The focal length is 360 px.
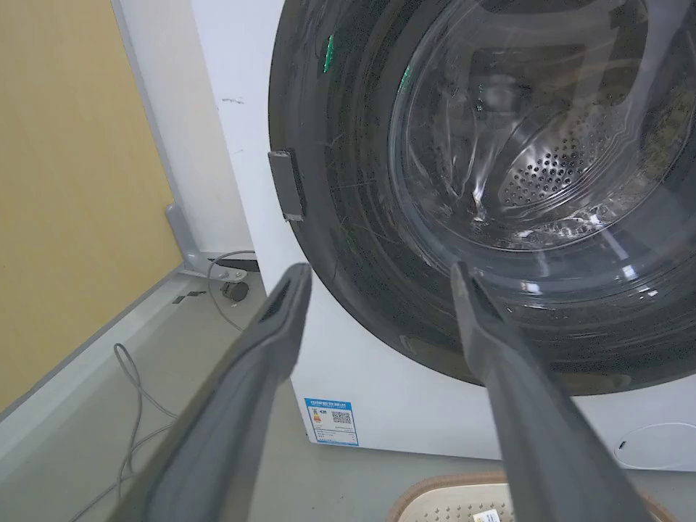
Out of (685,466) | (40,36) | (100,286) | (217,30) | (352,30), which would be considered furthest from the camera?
(100,286)

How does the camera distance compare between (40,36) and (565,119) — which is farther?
(40,36)

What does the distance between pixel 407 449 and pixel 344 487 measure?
0.361 feet

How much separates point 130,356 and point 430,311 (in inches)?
32.05

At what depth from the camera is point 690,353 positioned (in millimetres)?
289

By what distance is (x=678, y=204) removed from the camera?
0.979ft

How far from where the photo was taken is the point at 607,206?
32.7 centimetres

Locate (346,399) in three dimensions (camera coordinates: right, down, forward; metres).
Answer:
(-0.002, 0.192, 0.495)

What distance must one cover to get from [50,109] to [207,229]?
45.9 centimetres

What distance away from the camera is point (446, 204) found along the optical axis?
0.356m

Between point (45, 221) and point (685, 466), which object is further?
point (45, 221)

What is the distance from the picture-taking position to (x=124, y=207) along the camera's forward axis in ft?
2.907

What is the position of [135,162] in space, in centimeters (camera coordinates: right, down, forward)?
(-51.4, -24.1, 89.9)

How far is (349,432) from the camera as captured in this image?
54.0cm

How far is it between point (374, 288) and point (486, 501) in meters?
0.278

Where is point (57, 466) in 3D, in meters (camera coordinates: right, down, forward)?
(-0.512, 0.363, 0.657)

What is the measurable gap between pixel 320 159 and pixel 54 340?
77.7 cm

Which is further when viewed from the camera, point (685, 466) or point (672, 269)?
point (685, 466)

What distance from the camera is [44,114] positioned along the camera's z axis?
0.703 meters

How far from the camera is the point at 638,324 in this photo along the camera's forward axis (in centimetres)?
30.4

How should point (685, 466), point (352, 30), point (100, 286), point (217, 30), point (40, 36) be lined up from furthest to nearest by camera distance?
1. point (100, 286)
2. point (40, 36)
3. point (685, 466)
4. point (217, 30)
5. point (352, 30)

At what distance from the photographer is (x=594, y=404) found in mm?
399

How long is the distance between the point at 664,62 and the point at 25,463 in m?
1.085
